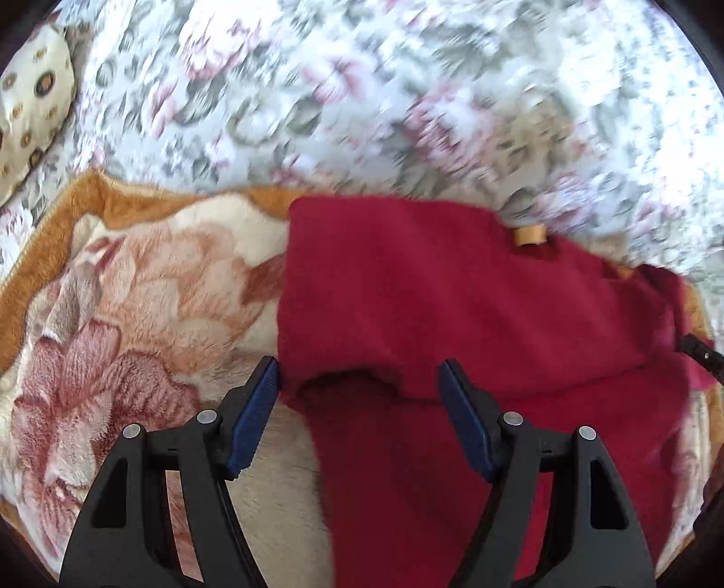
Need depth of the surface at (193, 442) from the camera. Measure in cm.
6.0 centimeters

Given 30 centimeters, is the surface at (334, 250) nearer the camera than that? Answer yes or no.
yes

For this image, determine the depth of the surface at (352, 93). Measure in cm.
19.6 centimeters

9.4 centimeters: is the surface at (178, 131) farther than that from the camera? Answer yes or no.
yes

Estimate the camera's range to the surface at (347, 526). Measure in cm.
10.4 centimeters

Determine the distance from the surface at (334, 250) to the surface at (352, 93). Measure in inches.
5.8 inches

